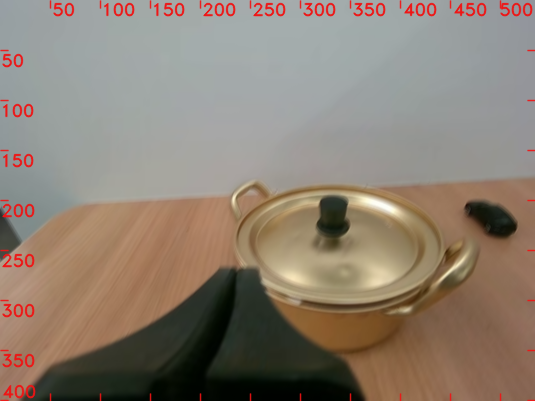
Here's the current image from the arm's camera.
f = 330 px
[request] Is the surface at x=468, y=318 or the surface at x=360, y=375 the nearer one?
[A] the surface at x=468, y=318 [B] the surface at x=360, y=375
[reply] [B] the surface at x=360, y=375
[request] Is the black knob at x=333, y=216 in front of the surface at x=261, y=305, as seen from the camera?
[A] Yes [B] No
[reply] [B] No
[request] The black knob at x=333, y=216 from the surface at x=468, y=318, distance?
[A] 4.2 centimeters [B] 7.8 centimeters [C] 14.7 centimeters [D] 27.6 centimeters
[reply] [C] 14.7 centimeters
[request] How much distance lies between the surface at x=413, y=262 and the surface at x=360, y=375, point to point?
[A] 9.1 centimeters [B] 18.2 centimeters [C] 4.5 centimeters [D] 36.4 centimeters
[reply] [A] 9.1 centimeters
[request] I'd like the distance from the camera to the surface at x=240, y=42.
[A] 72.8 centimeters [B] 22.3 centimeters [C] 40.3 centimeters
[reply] [C] 40.3 centimeters
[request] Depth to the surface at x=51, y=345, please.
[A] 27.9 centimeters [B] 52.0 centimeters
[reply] [A] 27.9 centimeters
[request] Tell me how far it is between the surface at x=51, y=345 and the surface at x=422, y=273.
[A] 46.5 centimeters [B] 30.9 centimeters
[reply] [B] 30.9 centimeters
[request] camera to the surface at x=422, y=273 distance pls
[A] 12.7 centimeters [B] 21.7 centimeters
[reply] [B] 21.7 centimeters
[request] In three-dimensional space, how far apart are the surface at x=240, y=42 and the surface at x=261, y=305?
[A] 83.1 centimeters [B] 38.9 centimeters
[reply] [B] 38.9 centimeters
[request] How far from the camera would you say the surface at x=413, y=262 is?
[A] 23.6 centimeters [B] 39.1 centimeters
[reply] [A] 23.6 centimeters
